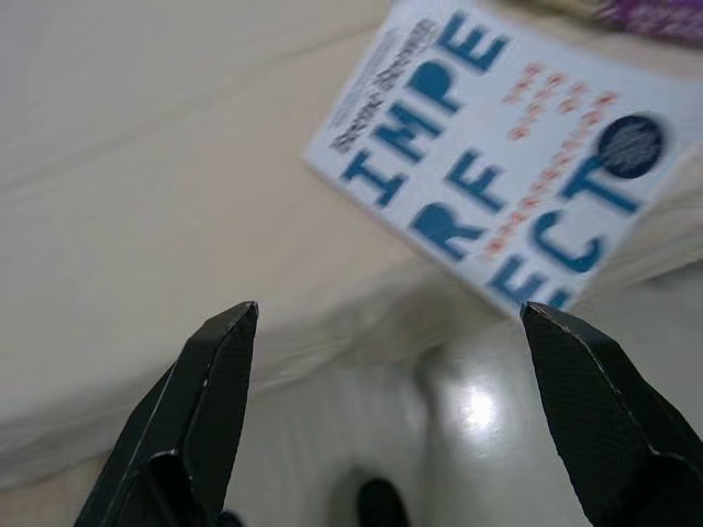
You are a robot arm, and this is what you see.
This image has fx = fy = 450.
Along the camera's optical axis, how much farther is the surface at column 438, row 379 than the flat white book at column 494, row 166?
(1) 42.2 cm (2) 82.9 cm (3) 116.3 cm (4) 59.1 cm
(1) 42.2 cm
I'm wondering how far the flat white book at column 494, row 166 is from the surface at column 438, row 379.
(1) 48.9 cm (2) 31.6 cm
(1) 48.9 cm
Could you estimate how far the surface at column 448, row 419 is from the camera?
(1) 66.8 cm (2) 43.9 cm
(1) 66.8 cm
